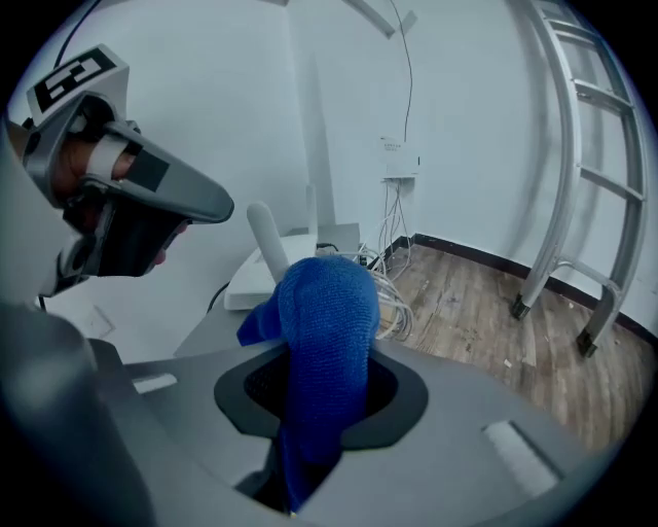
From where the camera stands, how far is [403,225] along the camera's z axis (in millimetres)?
932

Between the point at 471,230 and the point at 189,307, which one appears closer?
the point at 189,307

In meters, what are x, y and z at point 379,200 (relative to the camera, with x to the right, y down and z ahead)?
(0.252, -0.288, 0.711)

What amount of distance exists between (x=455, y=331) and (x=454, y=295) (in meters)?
0.209

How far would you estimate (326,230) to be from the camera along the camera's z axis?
438mm

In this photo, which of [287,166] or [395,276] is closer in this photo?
[287,166]

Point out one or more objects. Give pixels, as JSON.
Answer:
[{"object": "blue cloth", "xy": [324, 320]}, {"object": "cables", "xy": [396, 293]}]

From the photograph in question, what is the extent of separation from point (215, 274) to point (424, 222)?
1.185m

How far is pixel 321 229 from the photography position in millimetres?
456

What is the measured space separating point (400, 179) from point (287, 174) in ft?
1.999

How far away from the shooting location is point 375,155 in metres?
0.604

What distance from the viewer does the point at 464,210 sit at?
29.06 inches

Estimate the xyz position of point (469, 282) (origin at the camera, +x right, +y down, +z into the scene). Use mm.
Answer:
(756, 125, 660)

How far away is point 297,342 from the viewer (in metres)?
0.075

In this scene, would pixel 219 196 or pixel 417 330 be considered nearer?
pixel 219 196

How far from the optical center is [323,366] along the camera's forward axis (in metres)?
0.066

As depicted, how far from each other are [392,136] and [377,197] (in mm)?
322

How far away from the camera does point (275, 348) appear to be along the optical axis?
78mm
